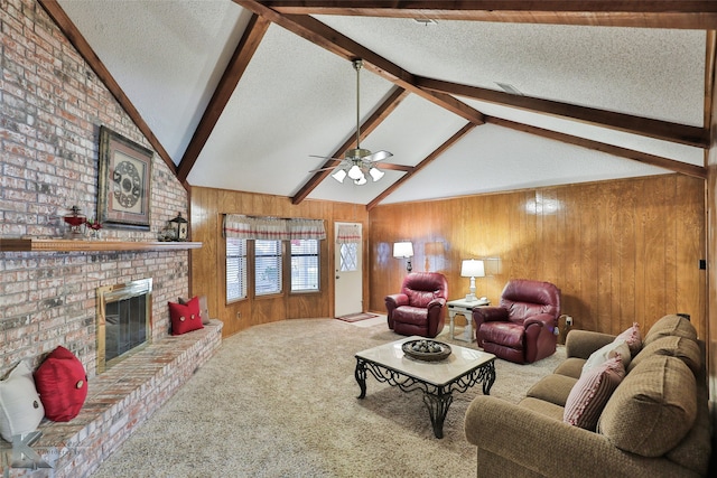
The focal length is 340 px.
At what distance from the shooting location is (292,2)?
2.51m

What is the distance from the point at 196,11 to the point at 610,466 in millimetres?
3683

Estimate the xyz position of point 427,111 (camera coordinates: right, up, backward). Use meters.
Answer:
(0.95, 1.75, -4.72)

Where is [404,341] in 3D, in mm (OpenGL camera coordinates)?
(480, -1065, -3551)

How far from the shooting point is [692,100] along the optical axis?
218 centimetres

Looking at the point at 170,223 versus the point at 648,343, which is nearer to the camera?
the point at 648,343

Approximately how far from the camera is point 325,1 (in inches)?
91.5

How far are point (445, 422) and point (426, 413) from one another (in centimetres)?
20

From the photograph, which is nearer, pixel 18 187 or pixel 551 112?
pixel 18 187

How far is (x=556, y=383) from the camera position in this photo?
97.7 inches

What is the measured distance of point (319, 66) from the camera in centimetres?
348

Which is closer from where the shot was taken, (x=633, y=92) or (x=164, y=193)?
(x=633, y=92)

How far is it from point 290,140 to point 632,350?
423 centimetres

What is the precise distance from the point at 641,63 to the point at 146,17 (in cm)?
331

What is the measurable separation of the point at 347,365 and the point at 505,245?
3105 mm

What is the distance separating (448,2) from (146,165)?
11.0 feet

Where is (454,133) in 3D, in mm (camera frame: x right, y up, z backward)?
(1510, 1660, -5418)

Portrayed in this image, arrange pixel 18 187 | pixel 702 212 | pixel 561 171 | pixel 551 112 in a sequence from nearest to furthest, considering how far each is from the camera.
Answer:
pixel 18 187 → pixel 551 112 → pixel 702 212 → pixel 561 171

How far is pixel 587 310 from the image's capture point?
4.63m

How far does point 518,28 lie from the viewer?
2010 millimetres

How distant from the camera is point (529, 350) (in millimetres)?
4055

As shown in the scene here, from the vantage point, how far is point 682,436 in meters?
1.38

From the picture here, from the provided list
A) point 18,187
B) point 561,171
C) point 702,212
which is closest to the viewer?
point 18,187
